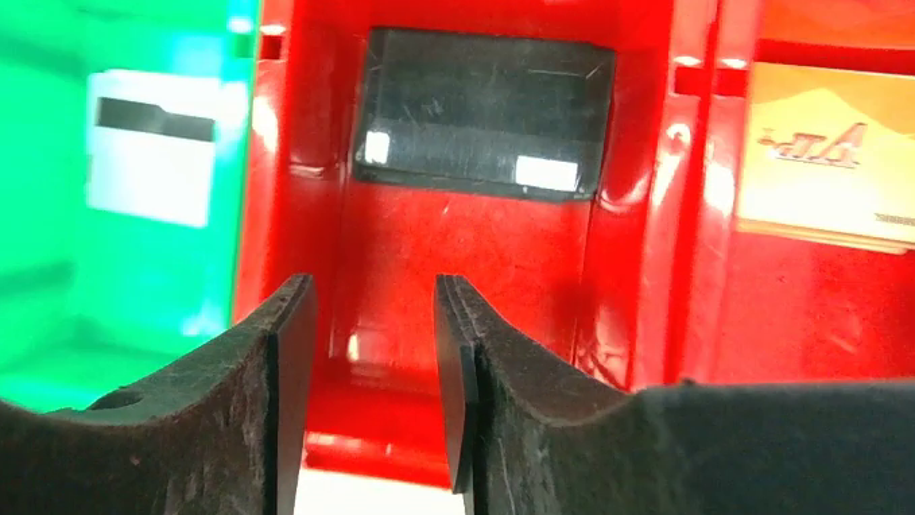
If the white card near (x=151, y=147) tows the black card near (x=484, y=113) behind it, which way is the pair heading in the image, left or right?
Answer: left
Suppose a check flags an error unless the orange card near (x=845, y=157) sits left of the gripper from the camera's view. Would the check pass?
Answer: no
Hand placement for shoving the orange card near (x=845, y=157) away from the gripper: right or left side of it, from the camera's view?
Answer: left
